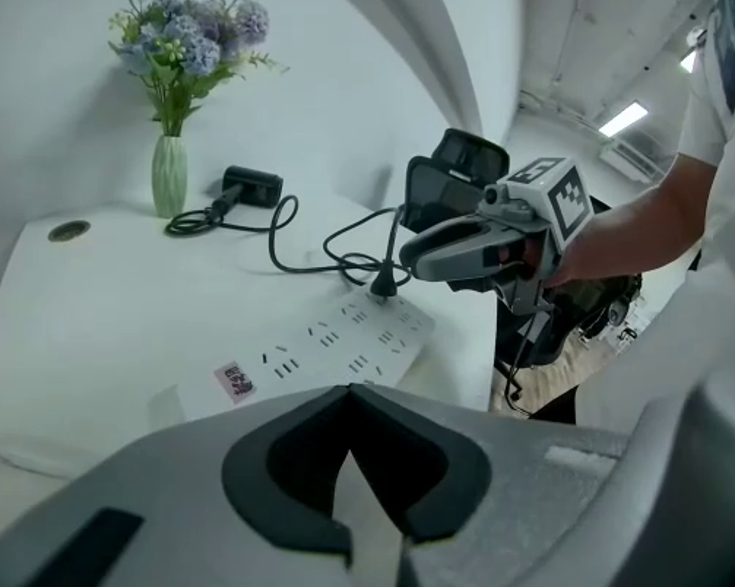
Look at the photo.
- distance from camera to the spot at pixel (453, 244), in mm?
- That's 193 millimetres.
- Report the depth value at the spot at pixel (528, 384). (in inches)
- It's roughly 58.3 inches from the lens.
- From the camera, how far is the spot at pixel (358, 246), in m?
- About 0.410 metres from the camera.
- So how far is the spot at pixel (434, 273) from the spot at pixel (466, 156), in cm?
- Somewhere around 87.8 centimetres.
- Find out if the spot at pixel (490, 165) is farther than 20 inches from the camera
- Yes.
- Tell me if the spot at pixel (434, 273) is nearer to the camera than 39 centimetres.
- Yes.
